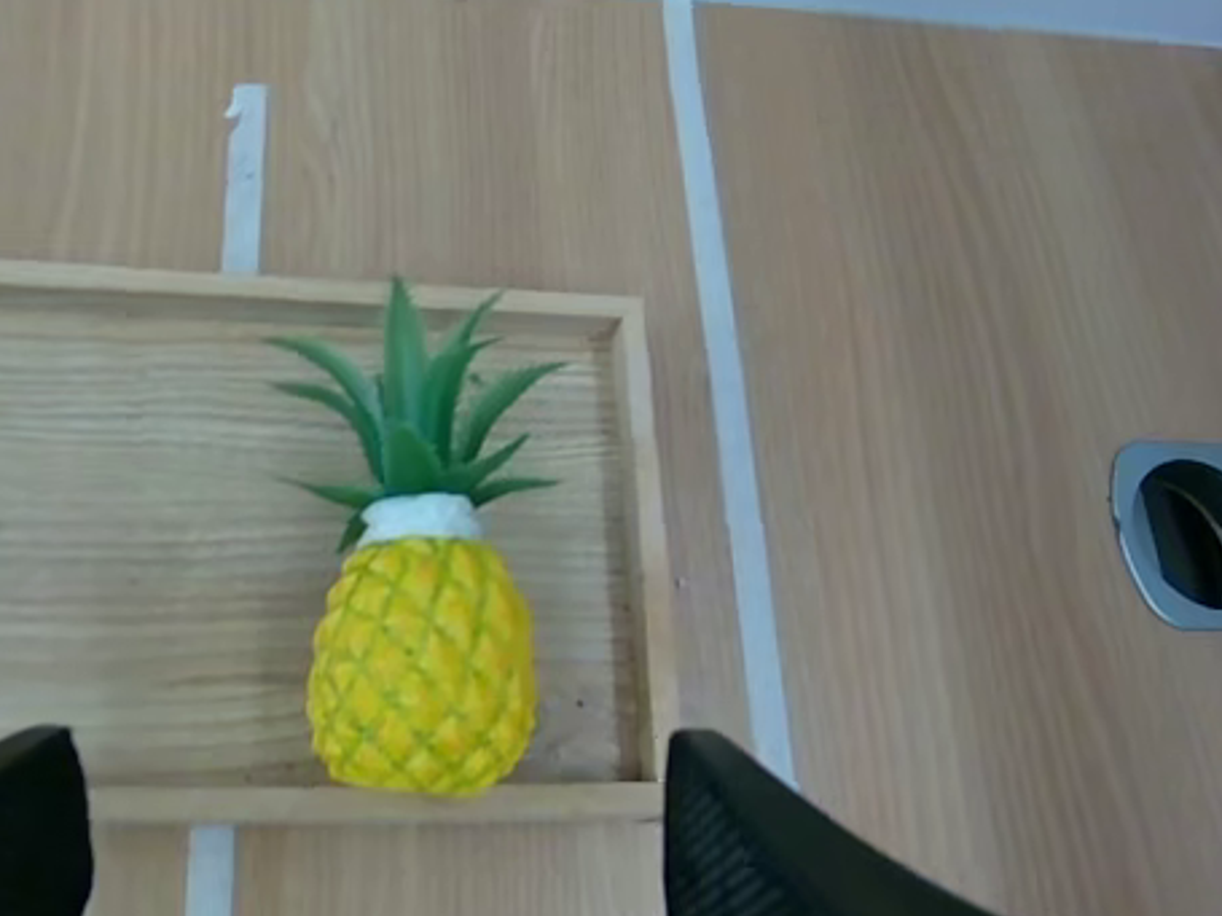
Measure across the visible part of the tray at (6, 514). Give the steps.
Real size ≈ 15.7 cm
Edges: (157, 272), (157, 820)
Size in pixels = 820 − 272 = 548 px
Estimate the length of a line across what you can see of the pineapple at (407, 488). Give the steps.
Real size ≈ 11.7 cm
Edges: (387, 788), (419, 319)
Size in pixels = √((419 − 387)² + (788 − 319)²) = 470 px
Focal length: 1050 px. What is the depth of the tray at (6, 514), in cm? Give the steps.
Depth = focal length × real size / size in pixels = 1050 × 15.7 / 548 = 30.1 cm
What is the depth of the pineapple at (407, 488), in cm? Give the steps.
Depth = focal length × real size / size in pixels = 1050 × 11.7 / 470 = 26.1 cm
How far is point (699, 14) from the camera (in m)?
0.409
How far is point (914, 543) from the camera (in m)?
0.345
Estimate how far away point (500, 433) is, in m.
0.328
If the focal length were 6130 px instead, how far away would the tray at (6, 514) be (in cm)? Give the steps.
Depth = focal length × real size / size in pixels = 6130 × 15.7 / 548 = 175.6 cm
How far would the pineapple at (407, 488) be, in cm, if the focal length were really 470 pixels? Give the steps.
Depth = focal length × real size / size in pixels = 470 × 11.7 / 470 = 11.7 cm
